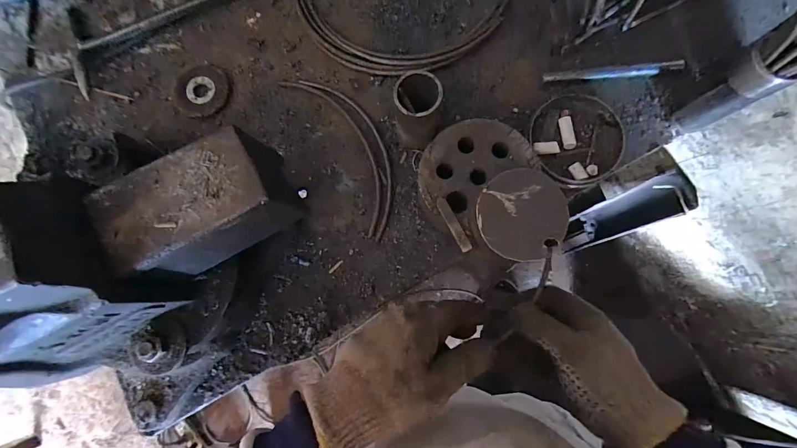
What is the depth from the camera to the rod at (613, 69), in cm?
36.9
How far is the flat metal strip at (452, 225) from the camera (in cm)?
30.7
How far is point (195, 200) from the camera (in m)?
0.23
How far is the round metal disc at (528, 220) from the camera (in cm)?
28.0
